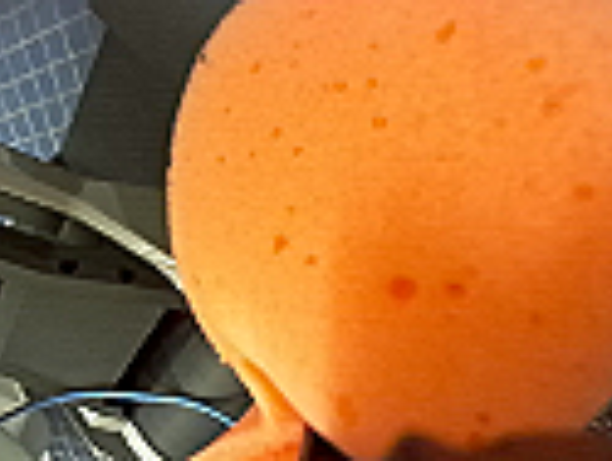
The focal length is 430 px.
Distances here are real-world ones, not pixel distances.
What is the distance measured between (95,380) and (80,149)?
288 millimetres

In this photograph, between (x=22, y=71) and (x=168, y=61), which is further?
(x=22, y=71)

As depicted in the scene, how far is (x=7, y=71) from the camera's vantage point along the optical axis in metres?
0.78

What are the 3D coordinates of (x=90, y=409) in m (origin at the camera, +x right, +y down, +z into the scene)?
(-0.156, 0.130, 0.298)

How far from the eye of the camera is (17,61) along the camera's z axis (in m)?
0.77

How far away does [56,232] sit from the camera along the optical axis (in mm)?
253

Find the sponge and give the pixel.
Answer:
(428,223)

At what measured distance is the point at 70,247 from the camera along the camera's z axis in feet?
0.77

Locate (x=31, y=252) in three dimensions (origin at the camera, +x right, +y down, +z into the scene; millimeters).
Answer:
(-147, 12, 219)

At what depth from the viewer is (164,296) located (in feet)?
0.79

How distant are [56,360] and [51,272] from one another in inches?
3.00

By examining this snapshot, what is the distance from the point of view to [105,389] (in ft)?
0.93

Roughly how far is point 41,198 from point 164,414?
16.8 cm

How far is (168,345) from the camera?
0.27m

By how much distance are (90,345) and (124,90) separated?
0.848 ft

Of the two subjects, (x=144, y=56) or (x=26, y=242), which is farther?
(x=144, y=56)

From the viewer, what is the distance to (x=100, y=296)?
0.23 meters
